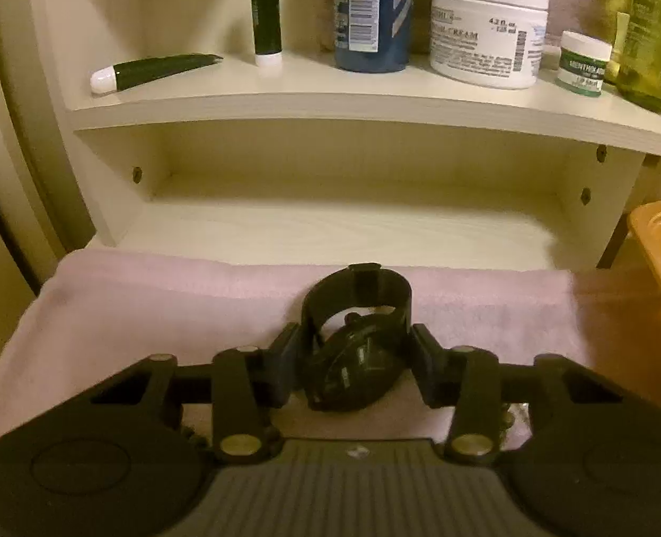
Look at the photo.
distant one of pixel (299, 253), pixel (516, 54) - pixel (299, 253)
pixel (566, 342) z-depth - 17.1 cm
pixel (437, 420) to pixel (299, 253) dist - 12.7 cm
pixel (431, 121) range from camera - 16.4 cm
lens-to-pixel (126, 90) distance - 18.8 cm
measured depth of pixel (441, 73) - 17.9 cm
estimated depth of pixel (437, 420) - 15.0 cm
pixel (566, 342) distance from pixel (126, 90) - 27.2 cm
